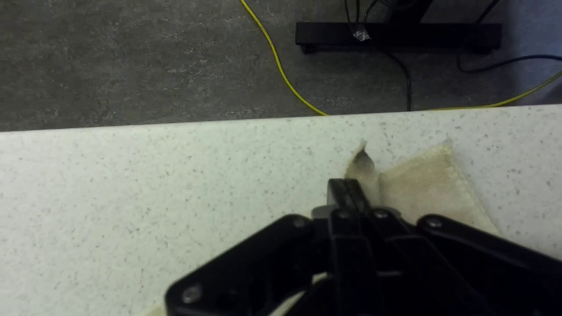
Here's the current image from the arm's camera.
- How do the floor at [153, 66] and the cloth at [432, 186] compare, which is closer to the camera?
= cloth
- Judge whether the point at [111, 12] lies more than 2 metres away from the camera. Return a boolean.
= False
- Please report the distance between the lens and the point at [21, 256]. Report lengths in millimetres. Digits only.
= 230
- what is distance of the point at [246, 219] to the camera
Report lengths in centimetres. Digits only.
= 20.8
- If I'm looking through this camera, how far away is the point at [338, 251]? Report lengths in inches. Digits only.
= 3.8
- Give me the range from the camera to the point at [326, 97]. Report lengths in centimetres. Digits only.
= 110.9
